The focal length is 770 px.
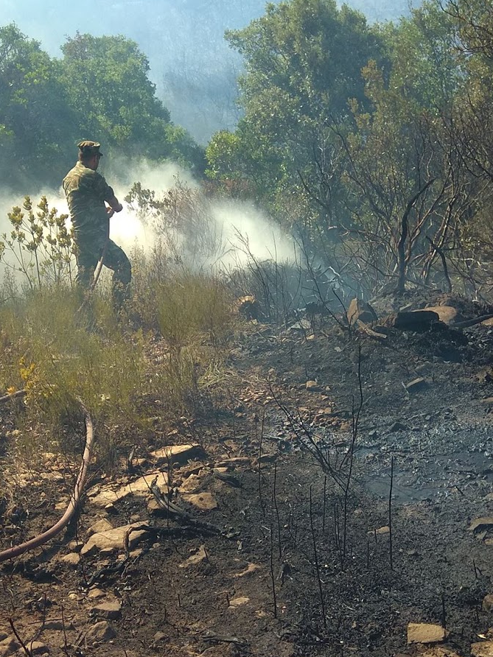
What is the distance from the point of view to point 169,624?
296 centimetres

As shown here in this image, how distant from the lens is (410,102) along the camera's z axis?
12920 mm

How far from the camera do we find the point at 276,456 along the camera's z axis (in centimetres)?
487

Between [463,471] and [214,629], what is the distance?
2.17 meters

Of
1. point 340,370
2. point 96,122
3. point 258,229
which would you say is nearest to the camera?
point 340,370

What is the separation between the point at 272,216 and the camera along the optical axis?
55.2 feet

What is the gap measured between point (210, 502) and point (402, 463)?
1313mm

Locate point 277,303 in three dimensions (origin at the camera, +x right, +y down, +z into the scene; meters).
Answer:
(0.37, -0.29, 9.50)

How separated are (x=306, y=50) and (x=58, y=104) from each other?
29.9 ft

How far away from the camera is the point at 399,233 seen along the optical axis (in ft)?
32.5

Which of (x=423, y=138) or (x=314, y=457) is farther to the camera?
(x=423, y=138)

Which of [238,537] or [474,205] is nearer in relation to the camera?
[238,537]

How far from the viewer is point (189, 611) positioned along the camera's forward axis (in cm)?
305

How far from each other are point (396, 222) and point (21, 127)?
15.1 m

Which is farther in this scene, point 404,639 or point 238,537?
point 238,537

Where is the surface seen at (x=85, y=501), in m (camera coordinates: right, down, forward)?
(-0.90, 0.96, 4.15)

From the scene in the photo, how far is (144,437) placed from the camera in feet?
16.6

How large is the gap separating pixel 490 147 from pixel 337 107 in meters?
9.40

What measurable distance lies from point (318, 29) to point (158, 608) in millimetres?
16968

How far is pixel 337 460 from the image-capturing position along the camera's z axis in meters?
4.73

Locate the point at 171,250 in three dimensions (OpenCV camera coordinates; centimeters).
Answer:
(-116, -119, 1191)

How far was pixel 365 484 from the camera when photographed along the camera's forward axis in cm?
444

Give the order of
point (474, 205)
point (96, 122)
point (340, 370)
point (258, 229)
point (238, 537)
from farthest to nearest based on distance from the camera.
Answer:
point (96, 122) > point (258, 229) > point (474, 205) > point (340, 370) > point (238, 537)
